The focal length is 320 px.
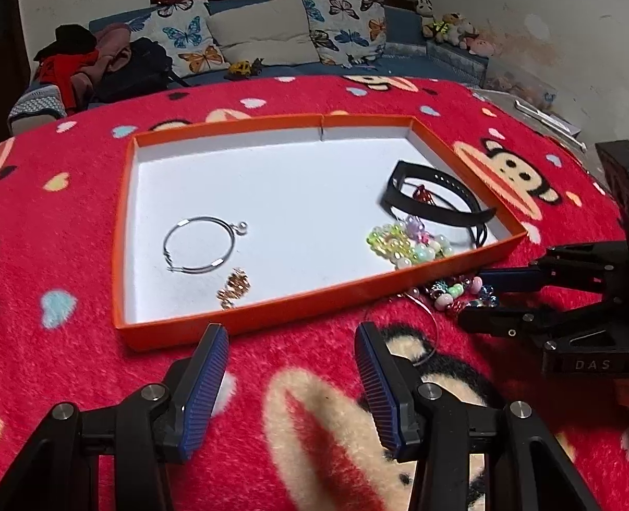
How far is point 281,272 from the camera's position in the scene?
204mm

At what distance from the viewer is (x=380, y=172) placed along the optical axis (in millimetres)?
295

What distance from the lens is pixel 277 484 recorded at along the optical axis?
124 millimetres

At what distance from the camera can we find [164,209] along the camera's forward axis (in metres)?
0.225

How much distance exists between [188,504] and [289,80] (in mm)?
511

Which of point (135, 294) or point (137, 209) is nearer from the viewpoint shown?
point (135, 294)

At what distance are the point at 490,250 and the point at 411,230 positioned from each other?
63 millimetres

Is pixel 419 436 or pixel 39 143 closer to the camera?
pixel 419 436

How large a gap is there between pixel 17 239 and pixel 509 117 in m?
0.760

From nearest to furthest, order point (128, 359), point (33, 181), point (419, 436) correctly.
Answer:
point (419, 436) → point (128, 359) → point (33, 181)

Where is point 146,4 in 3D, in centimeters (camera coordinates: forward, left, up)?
(121.0, 92.1, 142.3)

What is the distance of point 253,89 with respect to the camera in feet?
1.328

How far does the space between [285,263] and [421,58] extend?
8.047 ft

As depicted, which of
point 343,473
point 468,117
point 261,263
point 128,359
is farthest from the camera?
point 468,117

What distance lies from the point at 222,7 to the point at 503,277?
184.5cm

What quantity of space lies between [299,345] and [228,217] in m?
0.110

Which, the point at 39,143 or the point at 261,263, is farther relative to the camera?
the point at 39,143

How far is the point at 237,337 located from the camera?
0.173m

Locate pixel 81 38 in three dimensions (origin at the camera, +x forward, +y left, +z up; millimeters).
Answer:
(864, 987, 941)

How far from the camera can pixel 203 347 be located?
0.332 ft

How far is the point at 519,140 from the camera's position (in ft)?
1.402

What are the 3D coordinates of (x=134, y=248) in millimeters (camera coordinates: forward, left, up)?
(196, 123, 4)

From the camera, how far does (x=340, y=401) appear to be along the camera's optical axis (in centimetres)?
15.7
